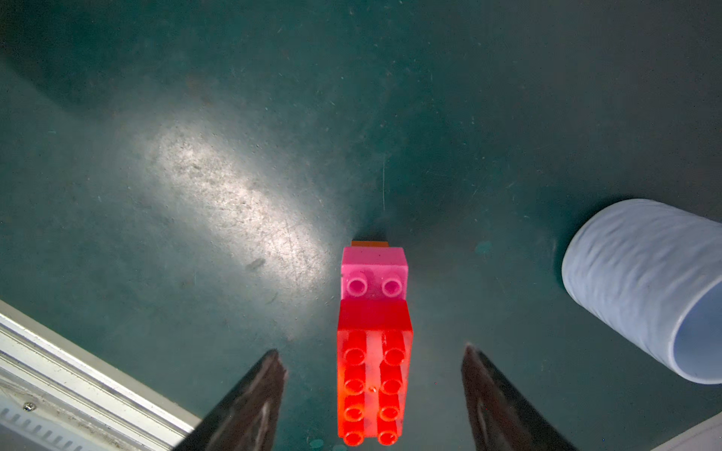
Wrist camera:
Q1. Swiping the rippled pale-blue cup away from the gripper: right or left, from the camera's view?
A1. right

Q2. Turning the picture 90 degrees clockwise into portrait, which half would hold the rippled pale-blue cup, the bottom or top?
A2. bottom

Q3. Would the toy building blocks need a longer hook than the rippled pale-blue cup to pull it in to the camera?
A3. no

